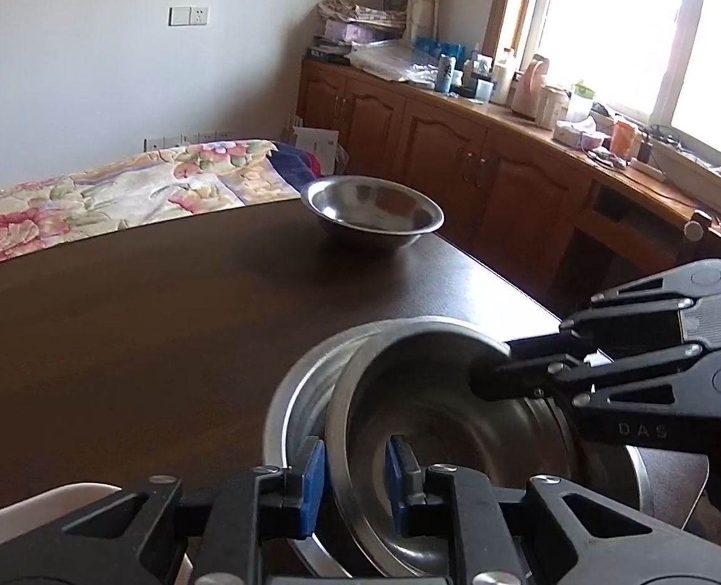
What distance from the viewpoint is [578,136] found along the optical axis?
1215 millimetres

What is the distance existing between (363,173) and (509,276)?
0.800 metres

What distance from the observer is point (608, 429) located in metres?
0.151

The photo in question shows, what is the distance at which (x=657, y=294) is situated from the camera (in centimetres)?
19.9

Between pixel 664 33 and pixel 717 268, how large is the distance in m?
1.645

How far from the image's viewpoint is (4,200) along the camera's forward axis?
3.144 feet

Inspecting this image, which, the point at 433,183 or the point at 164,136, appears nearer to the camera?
the point at 433,183

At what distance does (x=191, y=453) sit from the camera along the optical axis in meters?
0.220

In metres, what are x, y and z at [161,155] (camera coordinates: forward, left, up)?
(1.229, 0.564, 0.403)

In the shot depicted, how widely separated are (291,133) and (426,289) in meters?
1.855

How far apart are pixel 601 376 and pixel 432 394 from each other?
3.20 inches

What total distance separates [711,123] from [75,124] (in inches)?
93.84

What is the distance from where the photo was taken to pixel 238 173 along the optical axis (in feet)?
4.022

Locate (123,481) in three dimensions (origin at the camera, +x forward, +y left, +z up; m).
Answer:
(0.197, 0.117, -0.090)

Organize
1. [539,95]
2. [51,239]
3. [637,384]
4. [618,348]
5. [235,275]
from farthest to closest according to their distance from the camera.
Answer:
[539,95] → [51,239] → [235,275] → [618,348] → [637,384]

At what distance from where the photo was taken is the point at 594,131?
4.166 feet

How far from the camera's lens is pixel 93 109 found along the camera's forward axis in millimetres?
1630

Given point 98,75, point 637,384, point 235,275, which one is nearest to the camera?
point 637,384

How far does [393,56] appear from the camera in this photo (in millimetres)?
1764

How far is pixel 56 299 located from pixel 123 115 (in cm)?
179.9

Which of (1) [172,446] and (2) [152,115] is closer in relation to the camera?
(1) [172,446]

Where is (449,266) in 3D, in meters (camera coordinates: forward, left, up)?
(0.443, -0.084, 0.025)

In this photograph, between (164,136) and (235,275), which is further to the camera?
(164,136)
